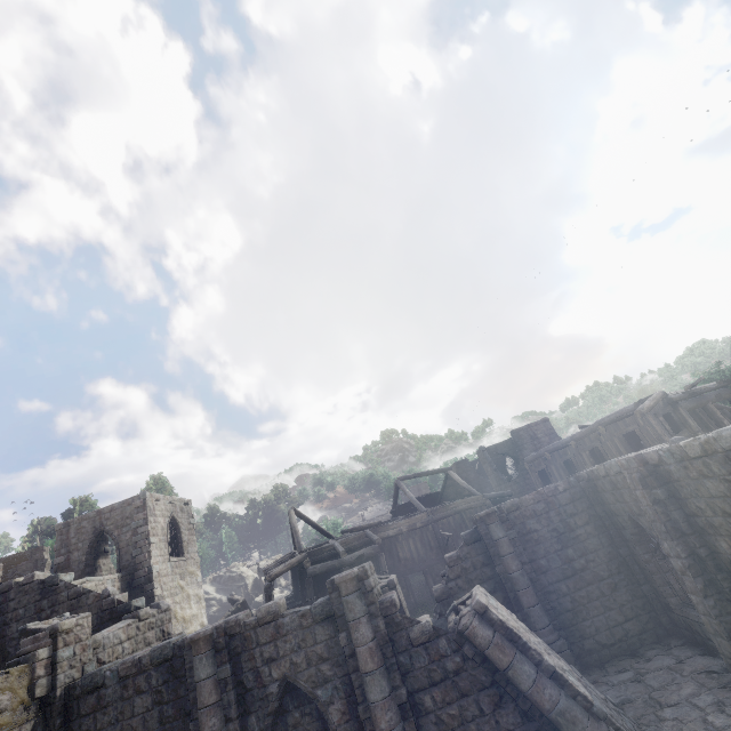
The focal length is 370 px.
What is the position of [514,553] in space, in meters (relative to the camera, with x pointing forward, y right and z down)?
(14.73, 6.01, 7.57)

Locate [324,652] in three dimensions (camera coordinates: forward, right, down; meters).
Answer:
(10.50, -1.16, 8.25)

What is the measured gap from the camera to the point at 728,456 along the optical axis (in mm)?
8188

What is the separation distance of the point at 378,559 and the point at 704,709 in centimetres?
1562

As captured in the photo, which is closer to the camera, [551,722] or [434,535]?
[551,722]

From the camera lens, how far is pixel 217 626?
10961 millimetres

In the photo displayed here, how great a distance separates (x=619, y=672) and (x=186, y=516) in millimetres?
27662

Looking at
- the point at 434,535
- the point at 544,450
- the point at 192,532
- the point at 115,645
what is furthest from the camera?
the point at 192,532

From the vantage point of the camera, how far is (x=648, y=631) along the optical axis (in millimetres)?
13422

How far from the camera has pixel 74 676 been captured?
1156cm

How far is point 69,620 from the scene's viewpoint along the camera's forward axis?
12.0 metres

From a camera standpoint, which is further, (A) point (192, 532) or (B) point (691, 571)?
(A) point (192, 532)

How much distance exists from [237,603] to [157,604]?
12.0 meters

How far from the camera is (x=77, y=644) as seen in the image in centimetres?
1199

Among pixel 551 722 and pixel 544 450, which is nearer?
pixel 551 722

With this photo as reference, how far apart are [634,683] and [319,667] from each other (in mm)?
9877

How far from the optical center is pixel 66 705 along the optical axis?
1096 cm

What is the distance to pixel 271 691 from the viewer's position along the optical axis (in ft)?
33.9

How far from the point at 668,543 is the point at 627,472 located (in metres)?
2.09

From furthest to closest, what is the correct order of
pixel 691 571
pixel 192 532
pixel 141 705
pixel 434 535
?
pixel 192 532
pixel 434 535
pixel 141 705
pixel 691 571

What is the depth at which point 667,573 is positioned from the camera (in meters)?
12.9

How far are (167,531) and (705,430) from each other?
34.2 m

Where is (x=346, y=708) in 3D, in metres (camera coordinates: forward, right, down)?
(9.93, -0.51, 9.32)
